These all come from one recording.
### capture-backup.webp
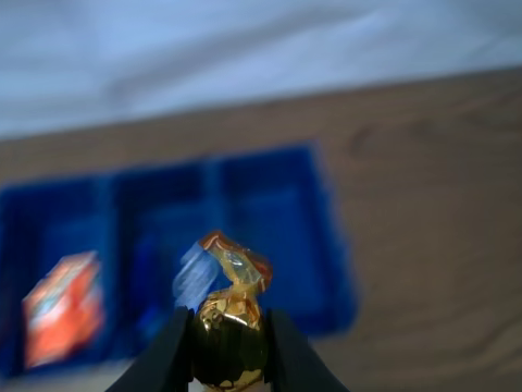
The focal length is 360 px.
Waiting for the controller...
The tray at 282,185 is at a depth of 39.6 cm.
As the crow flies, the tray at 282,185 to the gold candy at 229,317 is 32.1 cm.
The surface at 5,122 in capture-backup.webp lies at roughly 42.0 cm from the camera.
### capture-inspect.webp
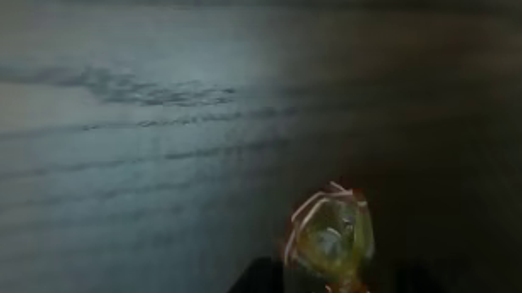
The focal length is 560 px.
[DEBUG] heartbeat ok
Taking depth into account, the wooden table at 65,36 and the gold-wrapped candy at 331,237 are 6.7 cm apart.
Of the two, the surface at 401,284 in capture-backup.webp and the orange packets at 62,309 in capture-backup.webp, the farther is the surface at 401,284 in capture-backup.webp.
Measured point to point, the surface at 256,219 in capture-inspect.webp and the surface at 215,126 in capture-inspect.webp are 2.1 cm apart.
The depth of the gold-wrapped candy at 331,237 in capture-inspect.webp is 9.8 cm.
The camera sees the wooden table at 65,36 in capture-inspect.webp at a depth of 11.8 cm.
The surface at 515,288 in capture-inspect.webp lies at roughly 11.1 cm from the camera.
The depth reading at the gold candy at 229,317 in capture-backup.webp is 8.0 cm.
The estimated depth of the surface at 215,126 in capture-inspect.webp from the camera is 11.6 cm.
